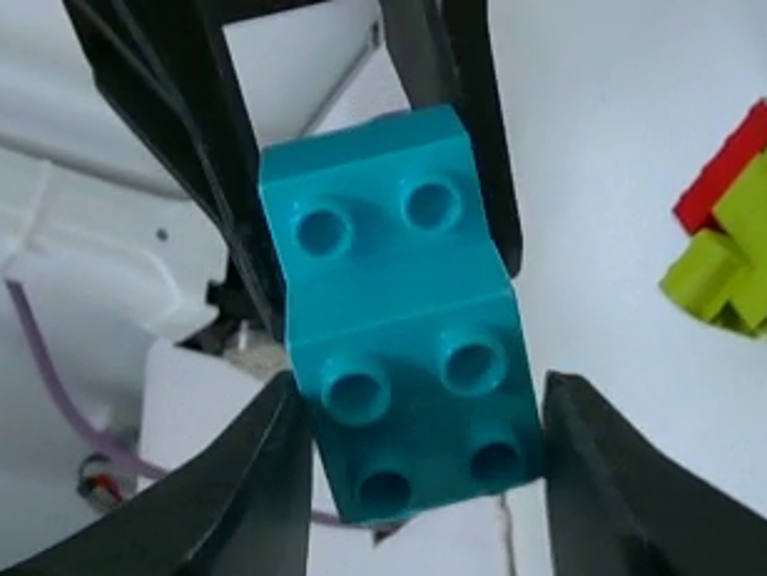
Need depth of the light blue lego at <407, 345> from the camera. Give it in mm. 133 millimetres from the camera.
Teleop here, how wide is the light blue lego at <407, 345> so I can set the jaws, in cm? My estimate is 3.1 centimetres.
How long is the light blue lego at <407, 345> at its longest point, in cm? 5.6 centimetres or so.
